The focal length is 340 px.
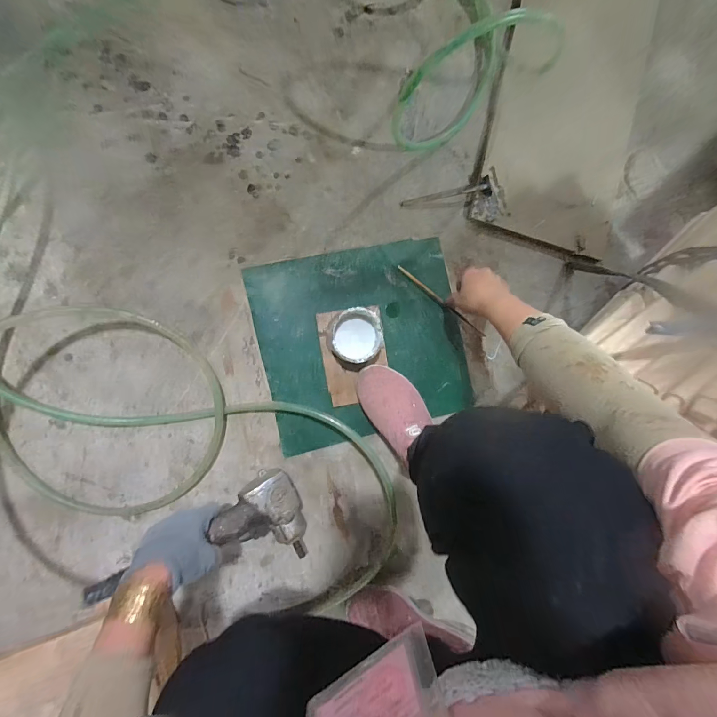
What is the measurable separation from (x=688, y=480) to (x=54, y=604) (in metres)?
0.768

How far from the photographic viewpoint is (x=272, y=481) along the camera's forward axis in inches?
19.64

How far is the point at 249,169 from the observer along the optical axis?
56.6 cm

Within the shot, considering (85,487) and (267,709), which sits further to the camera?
(85,487)

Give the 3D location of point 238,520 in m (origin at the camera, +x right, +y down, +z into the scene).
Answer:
(-0.167, 0.225, 0.476)

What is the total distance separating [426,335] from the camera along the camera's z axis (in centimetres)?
61.1

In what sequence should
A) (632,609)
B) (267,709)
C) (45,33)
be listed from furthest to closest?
(45,33)
(267,709)
(632,609)

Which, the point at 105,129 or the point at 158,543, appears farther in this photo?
the point at 105,129

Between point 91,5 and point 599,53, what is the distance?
0.907 metres

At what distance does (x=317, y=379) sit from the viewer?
0.579m

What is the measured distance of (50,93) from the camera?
508mm

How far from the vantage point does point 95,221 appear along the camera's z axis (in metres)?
0.523

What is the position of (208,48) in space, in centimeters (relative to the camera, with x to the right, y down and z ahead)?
(-24.6, -50.9, 56.2)

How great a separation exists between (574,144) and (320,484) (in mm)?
809

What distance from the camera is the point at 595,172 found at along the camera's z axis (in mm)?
670

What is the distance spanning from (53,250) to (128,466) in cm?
34.8

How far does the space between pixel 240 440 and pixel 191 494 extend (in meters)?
0.110

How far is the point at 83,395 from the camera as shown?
52.3 centimetres

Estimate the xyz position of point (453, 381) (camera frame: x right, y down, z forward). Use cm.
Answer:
(17.1, 4.1, 61.6)

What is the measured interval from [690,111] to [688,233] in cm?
44.9

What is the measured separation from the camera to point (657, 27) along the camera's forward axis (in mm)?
694

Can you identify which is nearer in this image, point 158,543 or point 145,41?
point 158,543

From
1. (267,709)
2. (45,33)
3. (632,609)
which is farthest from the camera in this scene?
(45,33)
